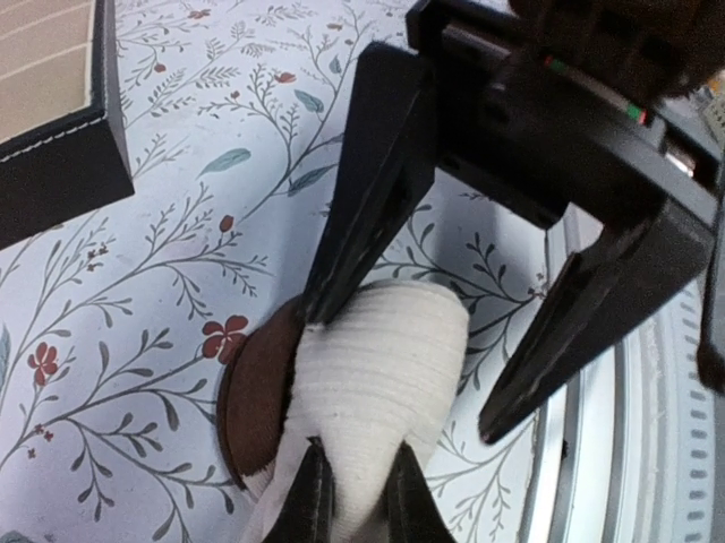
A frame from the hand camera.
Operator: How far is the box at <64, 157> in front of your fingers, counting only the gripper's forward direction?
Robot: 2.1 in.
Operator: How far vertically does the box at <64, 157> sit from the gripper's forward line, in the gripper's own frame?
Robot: Up 3.0 in.
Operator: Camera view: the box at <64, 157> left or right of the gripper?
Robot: Left.
